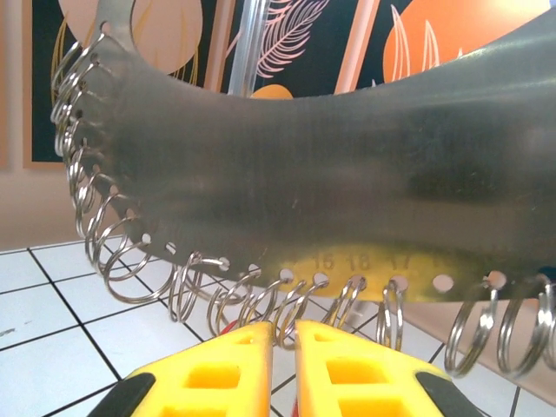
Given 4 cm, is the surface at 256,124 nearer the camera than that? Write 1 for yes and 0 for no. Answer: 0
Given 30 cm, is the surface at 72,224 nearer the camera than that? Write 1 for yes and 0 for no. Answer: 0
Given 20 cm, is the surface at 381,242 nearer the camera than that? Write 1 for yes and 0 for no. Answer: 1
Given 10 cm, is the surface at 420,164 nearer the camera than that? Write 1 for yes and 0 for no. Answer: 1
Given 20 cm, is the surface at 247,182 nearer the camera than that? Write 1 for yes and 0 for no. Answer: 1
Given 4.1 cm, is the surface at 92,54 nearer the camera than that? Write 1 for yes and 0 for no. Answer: 0
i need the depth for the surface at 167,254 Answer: 10.6 cm
